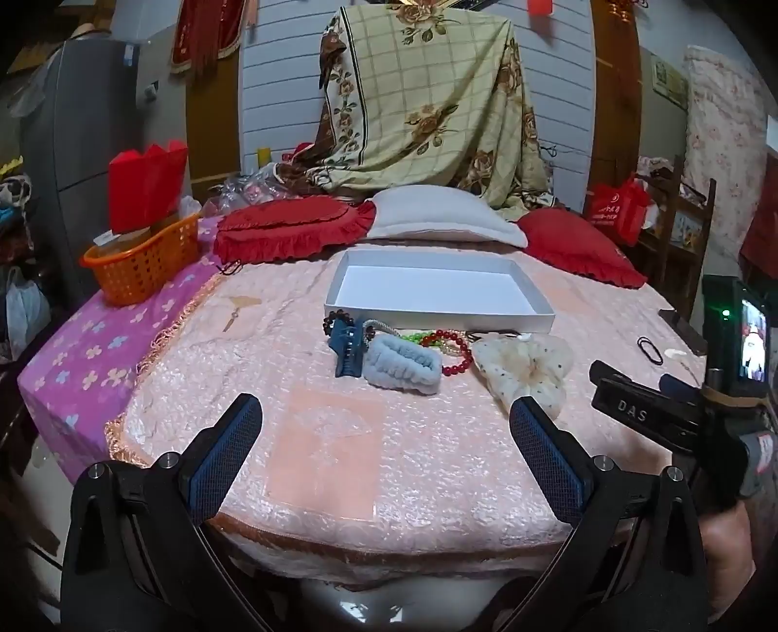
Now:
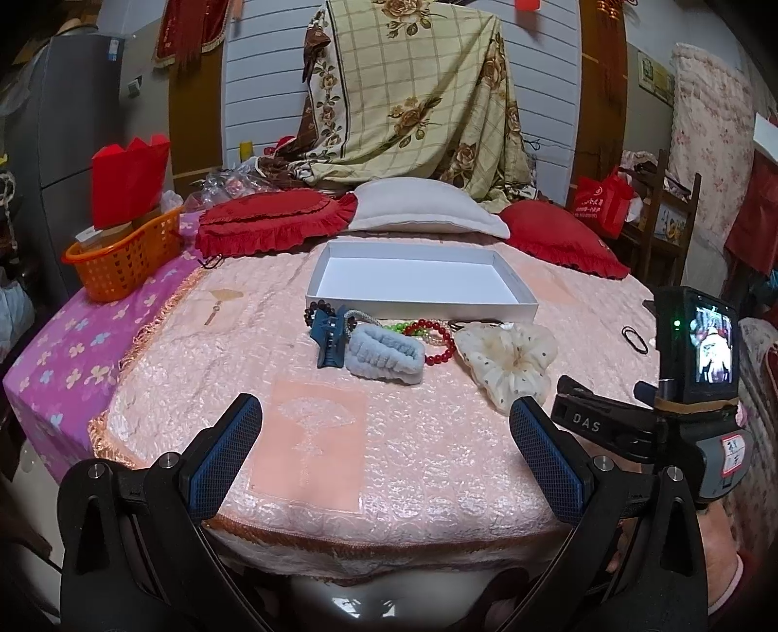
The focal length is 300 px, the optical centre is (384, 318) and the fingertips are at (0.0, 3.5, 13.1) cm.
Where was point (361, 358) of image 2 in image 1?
[379, 368]
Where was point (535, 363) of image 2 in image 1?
[551, 375]
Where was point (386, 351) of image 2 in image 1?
[404, 362]
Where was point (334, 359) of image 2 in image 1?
[352, 368]
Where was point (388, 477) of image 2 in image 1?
[403, 487]
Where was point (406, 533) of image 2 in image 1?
[418, 542]
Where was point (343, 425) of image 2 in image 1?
[359, 434]
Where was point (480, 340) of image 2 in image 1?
[497, 351]
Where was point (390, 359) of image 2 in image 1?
[407, 370]
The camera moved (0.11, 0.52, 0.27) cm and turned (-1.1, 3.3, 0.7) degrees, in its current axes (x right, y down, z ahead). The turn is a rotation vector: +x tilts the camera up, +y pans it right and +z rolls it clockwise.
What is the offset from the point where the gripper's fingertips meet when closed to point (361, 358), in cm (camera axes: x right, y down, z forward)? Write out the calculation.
In image 1: (379, 368)
Lens distortion: small
Without the rotation = (379, 368) rotated by (1.1, -3.3, -0.7) degrees = (362, 362)
Disparity in y = 362 - 358 = 4 px, too small to triangulate
Estimated depth: about 30.1 cm
Right of the camera = (x - centre x) * depth / focal length = (361 - 384) * 30.1 / 300 = -2.3 cm
Down from the camera = (y - centre y) * depth / focal length = (358 - 318) * 30.1 / 300 = 4.0 cm
From the fingertips = (right, down, depth) - fingertips = (-2.3, 4.0, 30.1) - (0.0, 3.5, 13.1) = (-2.3, 0.5, 17.0) cm
Between the fingers? no
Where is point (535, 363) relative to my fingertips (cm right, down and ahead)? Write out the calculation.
In image 1: (551, 375)
Lens distortion: too large to triangulate
Estimated depth: about 29.7 cm
Right of the camera: about 16.5 cm
Down from the camera: about 4.9 cm
From the fingertips = (right, down, depth) - fingertips = (16.5, 4.9, 29.7) - (0.0, 3.5, 13.1) = (16.5, 1.4, 16.6) cm
Between the fingers? no
